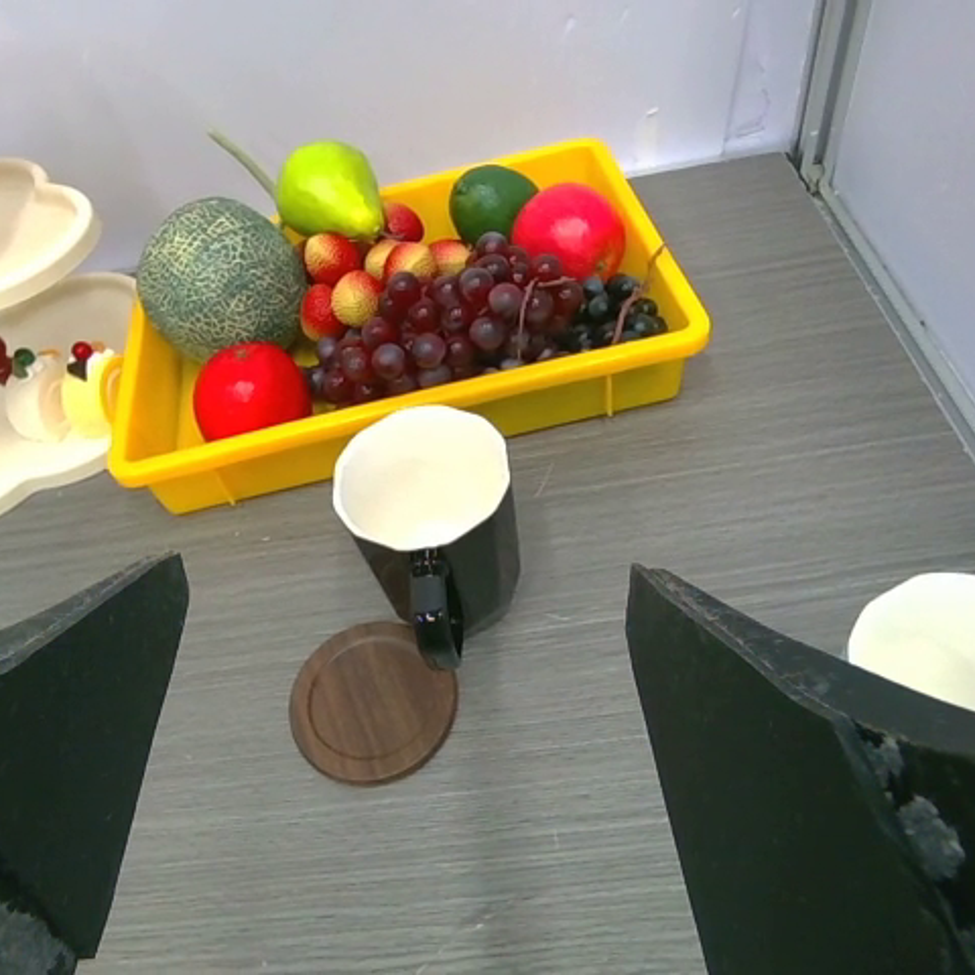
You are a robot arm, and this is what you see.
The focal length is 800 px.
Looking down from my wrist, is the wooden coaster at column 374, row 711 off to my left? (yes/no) yes
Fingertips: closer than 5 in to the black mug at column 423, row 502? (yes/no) no
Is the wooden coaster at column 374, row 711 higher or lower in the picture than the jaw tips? lower
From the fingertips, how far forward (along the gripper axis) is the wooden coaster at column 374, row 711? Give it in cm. roughly 9.3 cm
